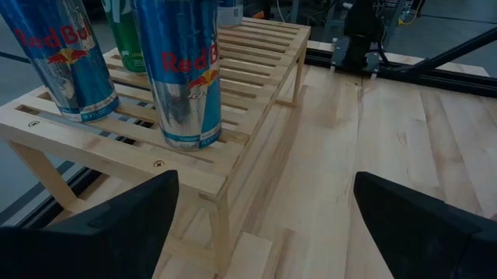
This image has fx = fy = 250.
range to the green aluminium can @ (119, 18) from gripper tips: 24.7 cm
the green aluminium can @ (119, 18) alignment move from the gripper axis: Left by 14.2 cm, up by 8.7 cm
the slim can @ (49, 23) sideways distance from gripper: Left by 15.3 cm
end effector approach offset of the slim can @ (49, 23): 9.8 cm
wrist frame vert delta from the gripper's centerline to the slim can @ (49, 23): Up by 7.4 cm
